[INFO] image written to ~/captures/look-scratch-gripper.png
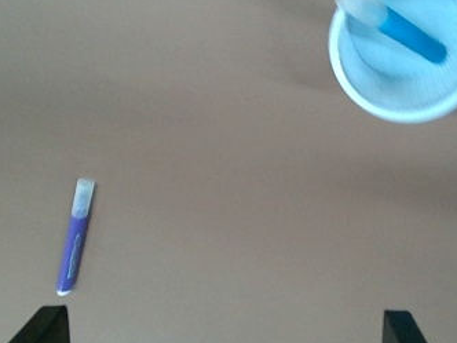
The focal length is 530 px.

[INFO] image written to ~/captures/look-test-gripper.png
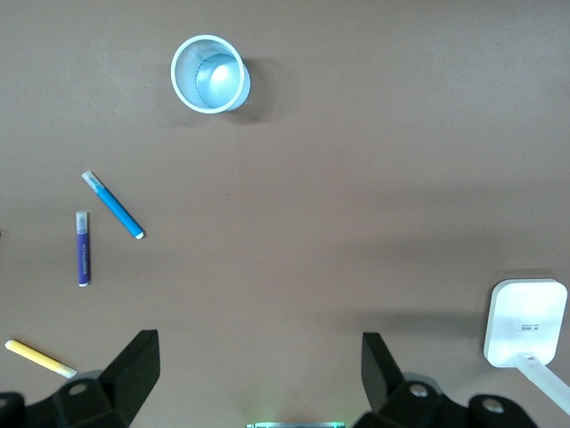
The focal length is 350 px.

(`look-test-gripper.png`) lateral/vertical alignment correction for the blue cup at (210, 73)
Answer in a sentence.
Jog 9.6cm to the left and 22.4cm up.
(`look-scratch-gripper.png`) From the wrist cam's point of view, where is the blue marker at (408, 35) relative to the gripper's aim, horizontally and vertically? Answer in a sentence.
9.9cm to the right and 9.7cm up should do it.
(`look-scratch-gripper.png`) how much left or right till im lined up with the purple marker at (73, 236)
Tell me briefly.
Approximately 17.1cm to the left.
